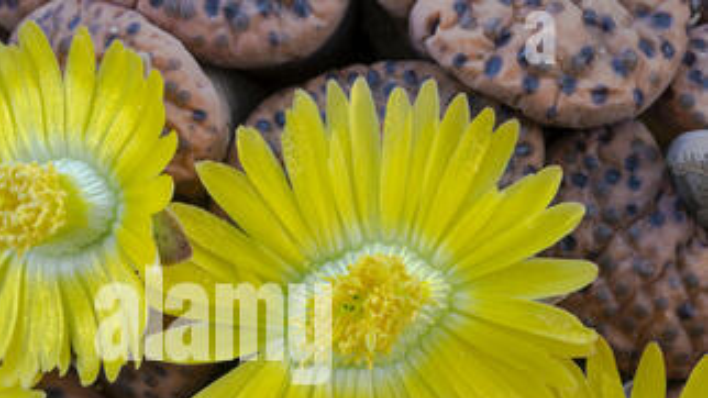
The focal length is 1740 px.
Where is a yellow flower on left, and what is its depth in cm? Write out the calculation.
Pixel: (38, 203)
Edges: (25, 374), (47, 40)
Size in the image = √((47 - 25)² + (374 - 40)²) = 335 px
Actual size ≈ 2.7 cm
Distance = focal length · actual size / size in the image = 1740 · 2.7 / 335 = 14.0 cm
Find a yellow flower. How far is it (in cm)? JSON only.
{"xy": [385, 306], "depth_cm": 13.3}
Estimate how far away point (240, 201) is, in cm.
13.5
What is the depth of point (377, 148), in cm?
13.4
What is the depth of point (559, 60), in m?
0.138
